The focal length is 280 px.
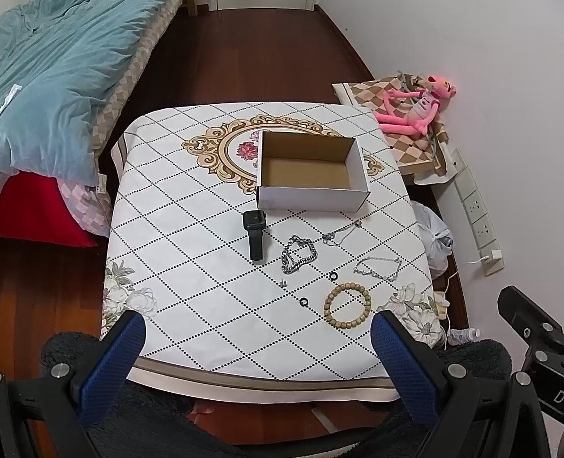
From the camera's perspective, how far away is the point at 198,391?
1.087 feet

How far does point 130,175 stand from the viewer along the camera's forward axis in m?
0.470

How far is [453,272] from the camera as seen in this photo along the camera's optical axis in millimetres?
862

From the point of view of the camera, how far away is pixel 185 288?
39.5 centimetres

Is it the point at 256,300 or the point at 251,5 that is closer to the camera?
the point at 256,300

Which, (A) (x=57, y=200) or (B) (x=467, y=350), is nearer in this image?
(B) (x=467, y=350)

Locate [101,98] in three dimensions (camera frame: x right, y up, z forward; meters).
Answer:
(-0.433, 0.326, 0.511)

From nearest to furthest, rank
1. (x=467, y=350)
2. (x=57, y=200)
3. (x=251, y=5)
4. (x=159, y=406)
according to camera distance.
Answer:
(x=159, y=406) < (x=467, y=350) < (x=57, y=200) < (x=251, y=5)

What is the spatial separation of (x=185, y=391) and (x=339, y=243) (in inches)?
13.26

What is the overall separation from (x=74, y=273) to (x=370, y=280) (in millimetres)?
981

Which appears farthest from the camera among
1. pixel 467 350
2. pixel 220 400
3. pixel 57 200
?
pixel 57 200

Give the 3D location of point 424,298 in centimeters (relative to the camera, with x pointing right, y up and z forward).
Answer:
(24.9, -11.8, 42.3)

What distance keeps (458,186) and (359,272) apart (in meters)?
0.676

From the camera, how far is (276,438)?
2.122ft

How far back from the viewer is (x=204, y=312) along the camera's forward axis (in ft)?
1.258

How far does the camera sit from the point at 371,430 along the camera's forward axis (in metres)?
0.340

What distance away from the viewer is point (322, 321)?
0.396 meters

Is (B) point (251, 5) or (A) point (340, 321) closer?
(A) point (340, 321)

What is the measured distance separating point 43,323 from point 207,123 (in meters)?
0.936

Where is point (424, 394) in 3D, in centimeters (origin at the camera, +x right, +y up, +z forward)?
(4.7, -5.2, 6.8)

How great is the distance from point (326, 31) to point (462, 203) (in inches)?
67.25

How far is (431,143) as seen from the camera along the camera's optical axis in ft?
2.947

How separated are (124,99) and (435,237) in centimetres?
103.3
